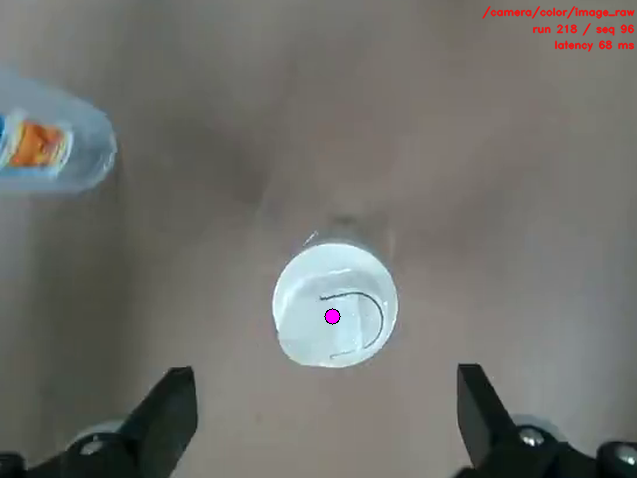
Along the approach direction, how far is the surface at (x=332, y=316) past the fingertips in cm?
~2.6 cm
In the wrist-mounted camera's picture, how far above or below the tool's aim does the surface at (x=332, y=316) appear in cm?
up by 0.9 cm
